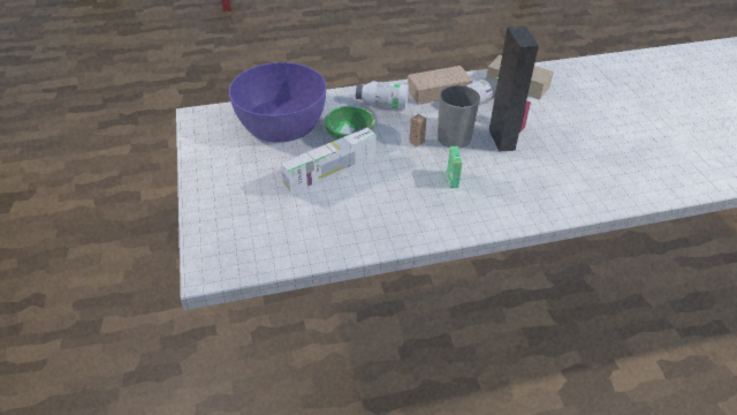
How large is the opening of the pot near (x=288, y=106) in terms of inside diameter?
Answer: approximately 18 centimeters
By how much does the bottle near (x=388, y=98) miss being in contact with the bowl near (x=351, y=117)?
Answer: approximately 5 centimeters
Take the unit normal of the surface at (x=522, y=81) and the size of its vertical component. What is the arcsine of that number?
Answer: approximately 0 degrees
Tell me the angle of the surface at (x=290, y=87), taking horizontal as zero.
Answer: approximately 69 degrees
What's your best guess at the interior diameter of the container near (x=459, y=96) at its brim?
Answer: approximately 7 centimeters
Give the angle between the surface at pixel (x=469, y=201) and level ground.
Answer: approximately 0 degrees
